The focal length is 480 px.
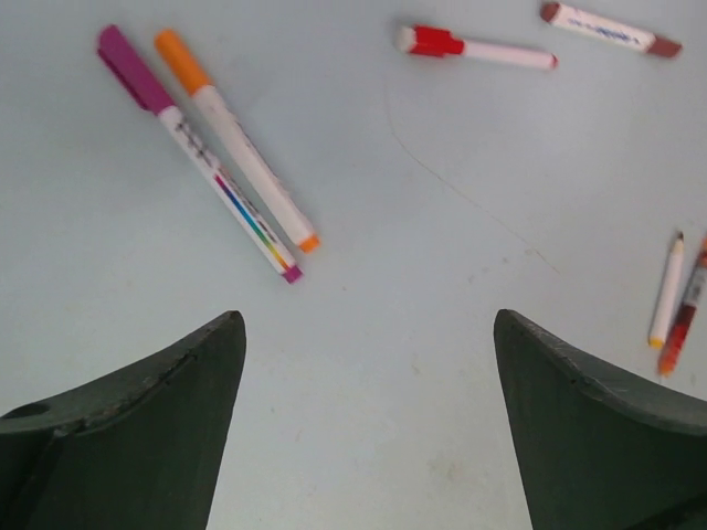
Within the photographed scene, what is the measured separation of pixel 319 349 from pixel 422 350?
0.061m

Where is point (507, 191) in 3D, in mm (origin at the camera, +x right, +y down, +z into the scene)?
(97, -46, 293)

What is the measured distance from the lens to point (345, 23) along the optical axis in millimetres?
261

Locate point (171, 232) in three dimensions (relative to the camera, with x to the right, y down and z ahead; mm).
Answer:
(-86, -15, 230)

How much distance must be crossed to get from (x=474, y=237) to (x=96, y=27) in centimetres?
22.1

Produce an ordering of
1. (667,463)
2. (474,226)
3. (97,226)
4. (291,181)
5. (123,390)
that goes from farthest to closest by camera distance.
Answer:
(474,226)
(291,181)
(97,226)
(123,390)
(667,463)

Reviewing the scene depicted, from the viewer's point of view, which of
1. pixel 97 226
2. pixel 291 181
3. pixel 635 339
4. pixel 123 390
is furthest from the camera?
pixel 635 339

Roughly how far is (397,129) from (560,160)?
0.119 metres

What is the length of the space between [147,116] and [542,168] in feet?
0.762

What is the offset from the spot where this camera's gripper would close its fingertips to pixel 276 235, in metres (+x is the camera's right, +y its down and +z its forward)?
(-0.043, -0.033, 0.089)

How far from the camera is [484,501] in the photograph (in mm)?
281

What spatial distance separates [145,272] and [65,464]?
0.568 ft

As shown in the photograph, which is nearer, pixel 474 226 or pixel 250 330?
pixel 250 330

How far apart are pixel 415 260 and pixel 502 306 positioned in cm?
6.5

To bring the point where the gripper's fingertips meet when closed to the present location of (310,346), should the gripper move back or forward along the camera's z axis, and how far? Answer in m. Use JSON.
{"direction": "forward", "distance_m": 0.100}

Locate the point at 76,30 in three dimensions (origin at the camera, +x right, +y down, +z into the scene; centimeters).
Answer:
(-12.5, -10.6, 22.0)

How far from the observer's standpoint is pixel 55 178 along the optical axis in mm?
216

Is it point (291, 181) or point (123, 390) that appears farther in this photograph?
point (291, 181)

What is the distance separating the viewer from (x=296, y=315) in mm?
248

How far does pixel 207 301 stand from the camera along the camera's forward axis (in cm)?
23.4

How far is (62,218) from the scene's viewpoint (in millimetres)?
216

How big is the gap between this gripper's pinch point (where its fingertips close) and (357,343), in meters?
0.111

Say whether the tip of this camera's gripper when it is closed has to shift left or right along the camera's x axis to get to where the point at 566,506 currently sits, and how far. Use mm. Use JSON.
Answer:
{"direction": "right", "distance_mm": 37}

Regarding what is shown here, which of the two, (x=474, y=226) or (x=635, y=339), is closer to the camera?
(x=474, y=226)

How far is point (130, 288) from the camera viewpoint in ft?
0.734

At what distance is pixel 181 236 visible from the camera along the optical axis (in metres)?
0.231

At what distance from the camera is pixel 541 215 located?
300 mm
